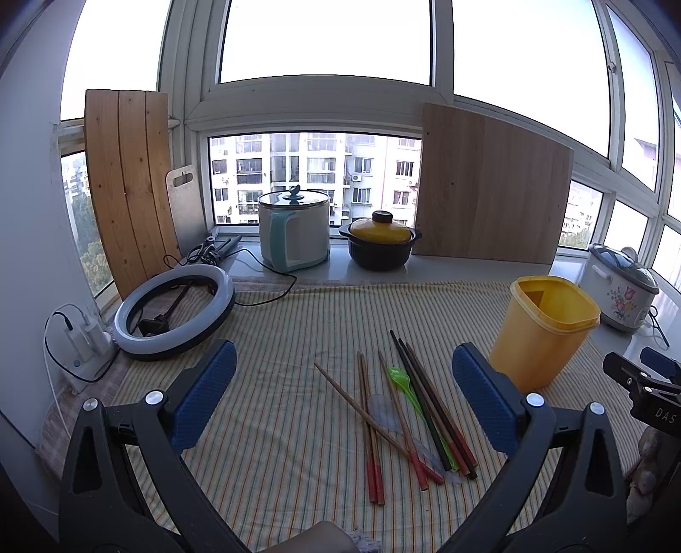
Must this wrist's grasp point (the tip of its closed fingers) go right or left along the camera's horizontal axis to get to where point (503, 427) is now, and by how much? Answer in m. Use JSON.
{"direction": "right", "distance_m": 0.051}

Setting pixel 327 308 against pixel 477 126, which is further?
pixel 477 126

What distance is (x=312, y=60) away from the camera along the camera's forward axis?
52.9 cm

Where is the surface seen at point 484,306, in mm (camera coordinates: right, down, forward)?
(293, 76, 479)

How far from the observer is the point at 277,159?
2.285 feet

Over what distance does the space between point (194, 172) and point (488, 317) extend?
81.8 centimetres

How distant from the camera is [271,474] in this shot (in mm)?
201

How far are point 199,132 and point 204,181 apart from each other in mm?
153

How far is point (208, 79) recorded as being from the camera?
0.511 metres

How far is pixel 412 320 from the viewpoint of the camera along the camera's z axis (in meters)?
0.441

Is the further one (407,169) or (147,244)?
(407,169)

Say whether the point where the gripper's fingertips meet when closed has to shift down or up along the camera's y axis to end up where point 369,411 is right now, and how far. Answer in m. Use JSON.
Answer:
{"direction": "down", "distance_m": 0.137}

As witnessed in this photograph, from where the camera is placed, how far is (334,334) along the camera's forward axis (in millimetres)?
404

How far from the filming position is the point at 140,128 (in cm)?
37.5

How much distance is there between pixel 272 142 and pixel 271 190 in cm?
14.7

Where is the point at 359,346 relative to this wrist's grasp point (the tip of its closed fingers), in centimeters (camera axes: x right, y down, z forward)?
(2.7, 8.3, 25.4)

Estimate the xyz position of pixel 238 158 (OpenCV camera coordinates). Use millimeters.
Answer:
(-307, -328, 689)

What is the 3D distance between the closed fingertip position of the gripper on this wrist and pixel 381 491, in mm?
198

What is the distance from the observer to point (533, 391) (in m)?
0.278

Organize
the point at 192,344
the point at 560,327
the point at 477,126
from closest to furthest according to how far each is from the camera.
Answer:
the point at 560,327 < the point at 192,344 < the point at 477,126

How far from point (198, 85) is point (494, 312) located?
92.1 cm

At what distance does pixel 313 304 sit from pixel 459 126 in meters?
0.563

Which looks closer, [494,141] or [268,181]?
[494,141]

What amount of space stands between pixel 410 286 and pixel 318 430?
357mm

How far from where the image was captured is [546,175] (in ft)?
1.915

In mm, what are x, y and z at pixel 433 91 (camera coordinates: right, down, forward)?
(241, -464, 539)

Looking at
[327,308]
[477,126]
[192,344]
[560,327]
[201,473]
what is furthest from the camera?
[477,126]
